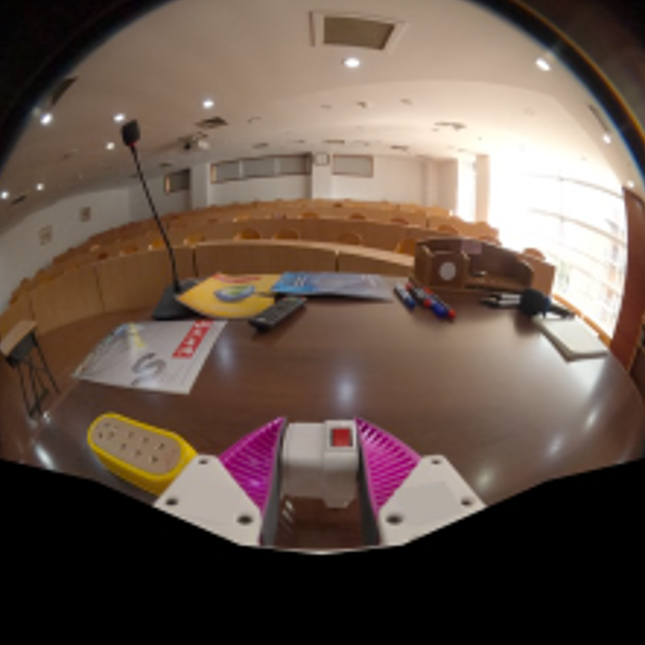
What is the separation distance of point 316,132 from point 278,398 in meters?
5.009

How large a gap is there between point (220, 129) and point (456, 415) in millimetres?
4478

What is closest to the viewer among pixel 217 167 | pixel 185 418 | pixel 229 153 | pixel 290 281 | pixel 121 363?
pixel 185 418

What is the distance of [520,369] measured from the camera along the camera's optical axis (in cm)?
31.3

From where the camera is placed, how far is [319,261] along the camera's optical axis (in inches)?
79.79

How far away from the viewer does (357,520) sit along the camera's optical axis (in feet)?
0.501

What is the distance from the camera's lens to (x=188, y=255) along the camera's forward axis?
8.219ft

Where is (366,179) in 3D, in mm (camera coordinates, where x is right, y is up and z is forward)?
(1203, 3922, 6157)

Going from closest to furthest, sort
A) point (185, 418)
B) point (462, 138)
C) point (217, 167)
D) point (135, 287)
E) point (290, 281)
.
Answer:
1. point (185, 418)
2. point (290, 281)
3. point (135, 287)
4. point (462, 138)
5. point (217, 167)

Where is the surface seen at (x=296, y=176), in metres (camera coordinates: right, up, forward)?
(-0.720, 4.025, 6.207)

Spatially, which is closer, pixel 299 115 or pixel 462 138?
pixel 299 115

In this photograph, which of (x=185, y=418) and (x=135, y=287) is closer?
(x=185, y=418)

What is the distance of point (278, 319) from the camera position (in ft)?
1.436

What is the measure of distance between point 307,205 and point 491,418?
5.200 meters

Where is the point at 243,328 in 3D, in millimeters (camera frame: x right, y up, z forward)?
(-142, -10, 446)

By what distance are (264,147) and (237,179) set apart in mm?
1806

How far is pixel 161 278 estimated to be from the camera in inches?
102.63

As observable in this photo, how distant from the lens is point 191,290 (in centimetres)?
53.4

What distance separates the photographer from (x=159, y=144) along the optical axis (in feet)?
8.944

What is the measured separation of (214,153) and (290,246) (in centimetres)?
458.6

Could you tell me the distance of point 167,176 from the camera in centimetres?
562.7

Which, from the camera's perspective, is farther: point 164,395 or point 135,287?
point 135,287

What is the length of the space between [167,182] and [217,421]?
8.296 metres
